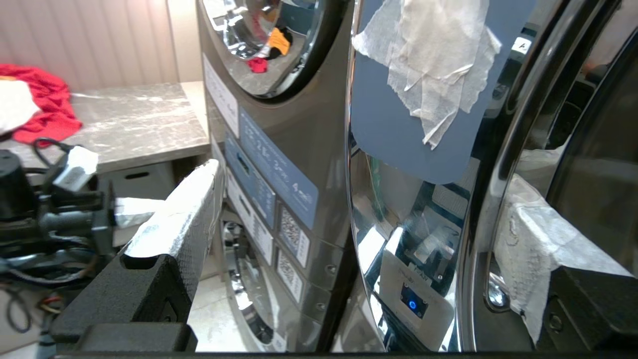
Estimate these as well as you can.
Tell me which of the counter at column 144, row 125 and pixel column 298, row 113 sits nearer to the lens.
pixel column 298, row 113
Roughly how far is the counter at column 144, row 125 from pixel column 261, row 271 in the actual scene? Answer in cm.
67.4
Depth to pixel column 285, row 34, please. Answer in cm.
44.3
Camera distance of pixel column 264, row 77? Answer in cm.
51.8
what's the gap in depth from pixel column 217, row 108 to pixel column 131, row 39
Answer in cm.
43.6
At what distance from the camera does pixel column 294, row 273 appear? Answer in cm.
68.7
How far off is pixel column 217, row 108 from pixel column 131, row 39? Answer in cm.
73.4
